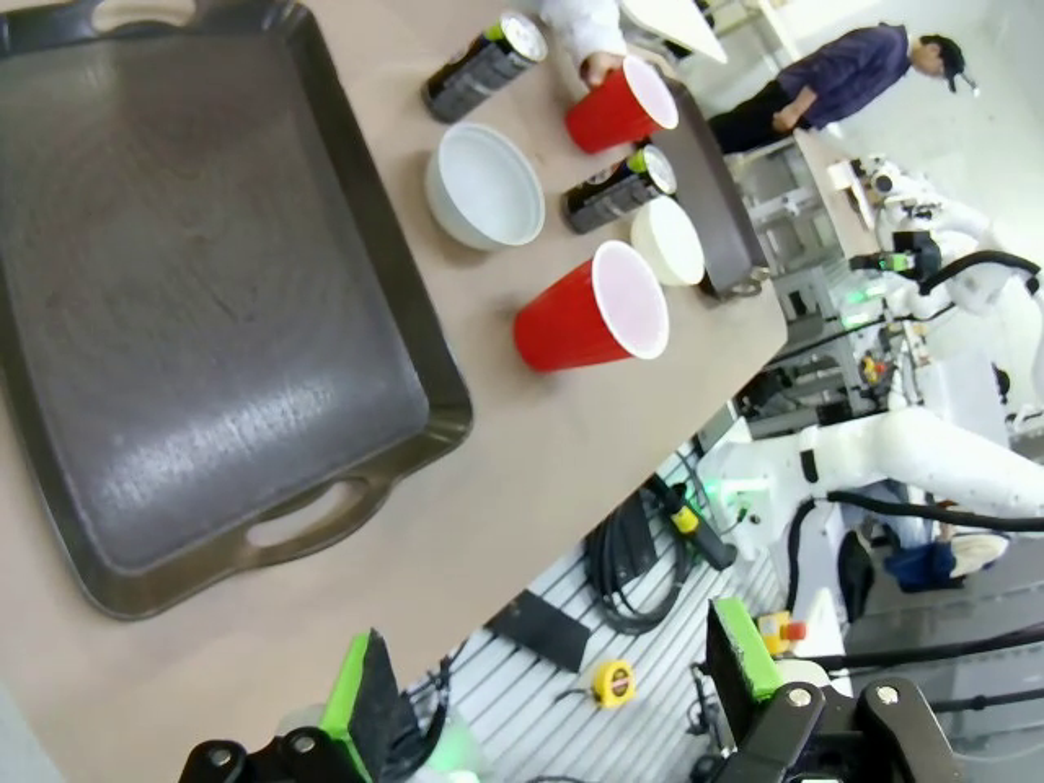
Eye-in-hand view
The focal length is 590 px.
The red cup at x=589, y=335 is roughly 7.9 cm across.
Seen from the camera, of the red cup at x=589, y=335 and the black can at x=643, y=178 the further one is the black can.
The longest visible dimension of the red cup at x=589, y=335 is 12.4 cm.
